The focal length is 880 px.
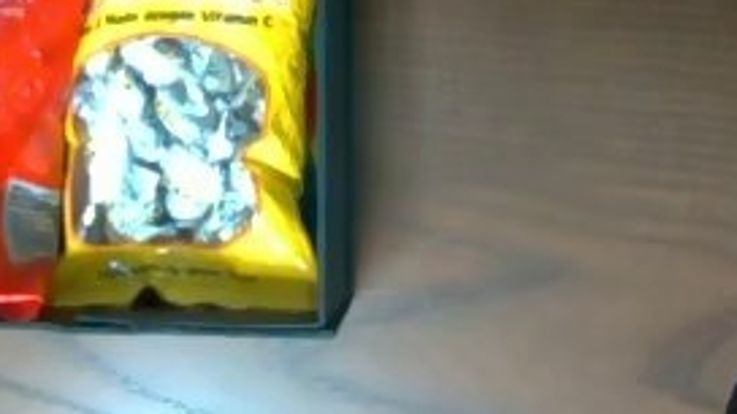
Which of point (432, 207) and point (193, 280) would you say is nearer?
point (193, 280)

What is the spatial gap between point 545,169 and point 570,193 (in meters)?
0.01

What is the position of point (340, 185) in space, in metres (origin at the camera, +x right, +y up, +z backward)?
(-0.010, 0.008, -0.296)

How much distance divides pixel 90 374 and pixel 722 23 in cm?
27.8

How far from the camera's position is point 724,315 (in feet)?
1.11

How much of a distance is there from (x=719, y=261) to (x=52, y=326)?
0.774 ft

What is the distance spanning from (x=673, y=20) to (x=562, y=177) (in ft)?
0.24

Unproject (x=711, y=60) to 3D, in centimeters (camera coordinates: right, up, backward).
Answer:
(12.7, 5.5, -33.7)

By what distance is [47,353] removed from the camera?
0.35 m

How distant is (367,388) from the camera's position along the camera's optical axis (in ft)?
1.13

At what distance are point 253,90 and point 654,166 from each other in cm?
15.4

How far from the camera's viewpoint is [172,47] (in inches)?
11.27

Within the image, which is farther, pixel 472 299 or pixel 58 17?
pixel 472 299

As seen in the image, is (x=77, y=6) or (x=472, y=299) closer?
(x=77, y=6)

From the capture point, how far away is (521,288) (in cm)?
34.1

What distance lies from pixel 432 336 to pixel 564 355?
49 millimetres

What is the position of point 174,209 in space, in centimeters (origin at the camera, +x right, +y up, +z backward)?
(-6.7, -0.1, -29.8)

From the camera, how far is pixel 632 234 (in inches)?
13.35

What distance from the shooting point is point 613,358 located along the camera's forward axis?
0.34 metres

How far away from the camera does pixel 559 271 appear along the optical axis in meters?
0.34

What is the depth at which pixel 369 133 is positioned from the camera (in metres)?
0.34
